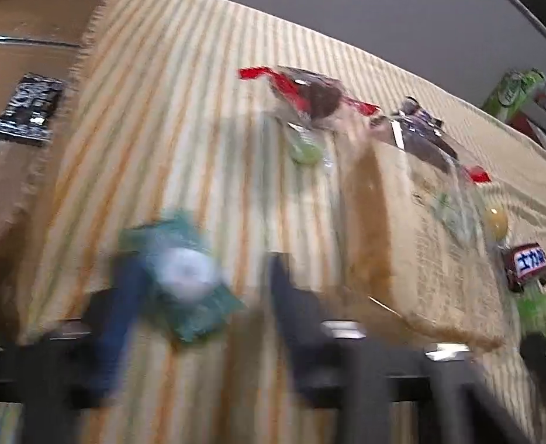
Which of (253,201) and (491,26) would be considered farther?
(491,26)

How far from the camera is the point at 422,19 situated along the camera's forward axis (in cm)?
67.2

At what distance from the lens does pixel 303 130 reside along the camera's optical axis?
0.177m

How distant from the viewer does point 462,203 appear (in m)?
0.170

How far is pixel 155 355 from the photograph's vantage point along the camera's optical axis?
10.2cm

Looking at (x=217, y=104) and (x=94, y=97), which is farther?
(x=217, y=104)

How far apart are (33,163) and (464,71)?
976 mm

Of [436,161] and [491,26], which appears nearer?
[436,161]

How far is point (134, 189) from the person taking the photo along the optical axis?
13.2cm

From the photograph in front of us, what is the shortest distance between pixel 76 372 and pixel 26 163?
86mm

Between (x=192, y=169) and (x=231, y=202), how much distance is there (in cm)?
2.2

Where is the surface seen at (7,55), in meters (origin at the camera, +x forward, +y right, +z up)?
(0.132, -0.134, 0.083)

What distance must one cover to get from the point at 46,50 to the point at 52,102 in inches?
1.95

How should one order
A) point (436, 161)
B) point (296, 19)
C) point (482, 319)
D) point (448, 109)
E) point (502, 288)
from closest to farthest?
point (482, 319), point (502, 288), point (436, 161), point (448, 109), point (296, 19)

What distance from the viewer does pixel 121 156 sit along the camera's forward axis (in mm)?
138

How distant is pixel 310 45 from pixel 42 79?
21.4cm

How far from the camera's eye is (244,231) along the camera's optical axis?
0.472 feet

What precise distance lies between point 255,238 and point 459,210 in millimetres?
104

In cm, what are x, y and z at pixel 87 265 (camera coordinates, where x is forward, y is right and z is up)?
(10.8, -6.0, -1.6)

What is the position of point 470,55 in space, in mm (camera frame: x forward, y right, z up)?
(751, 529, 388)

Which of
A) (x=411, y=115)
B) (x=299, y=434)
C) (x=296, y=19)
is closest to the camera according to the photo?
(x=299, y=434)

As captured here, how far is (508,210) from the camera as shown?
267 millimetres

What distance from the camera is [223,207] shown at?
5.73 inches
